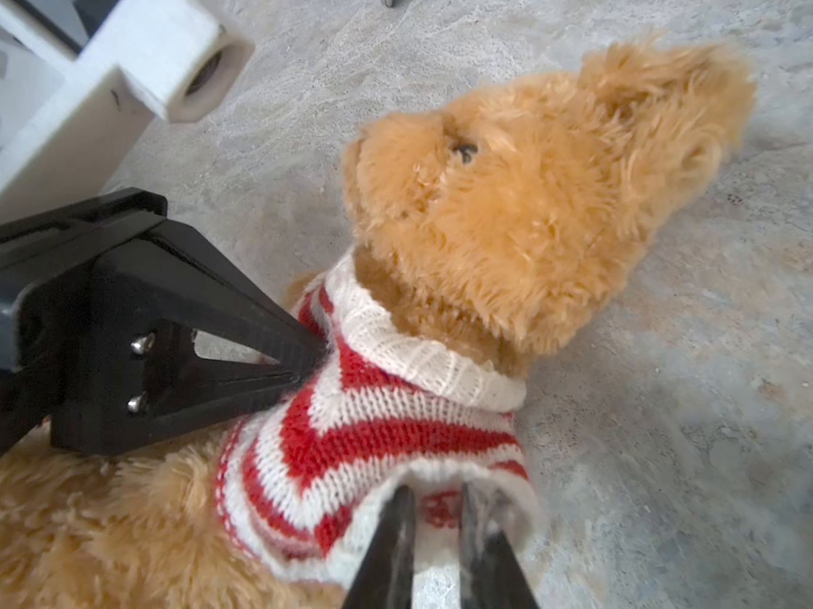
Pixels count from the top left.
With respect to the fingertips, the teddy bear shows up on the right side of the frame.
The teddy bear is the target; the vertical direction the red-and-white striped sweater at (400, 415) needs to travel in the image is up.
